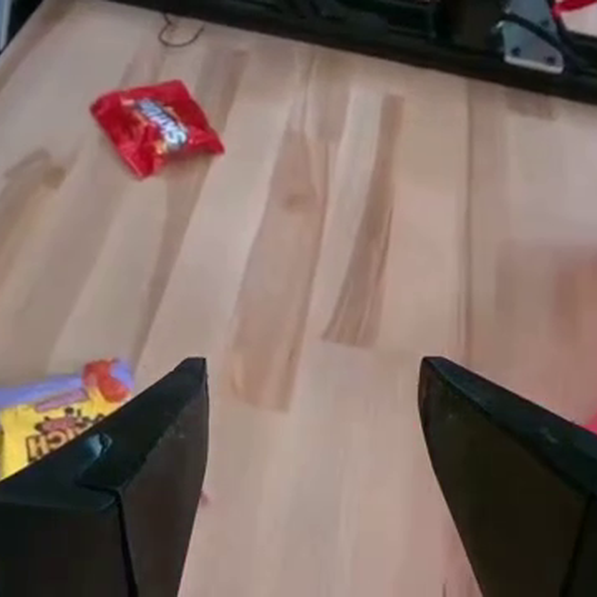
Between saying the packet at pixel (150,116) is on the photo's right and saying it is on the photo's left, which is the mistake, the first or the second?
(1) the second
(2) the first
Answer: 2
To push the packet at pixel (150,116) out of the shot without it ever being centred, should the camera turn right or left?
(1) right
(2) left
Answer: 1
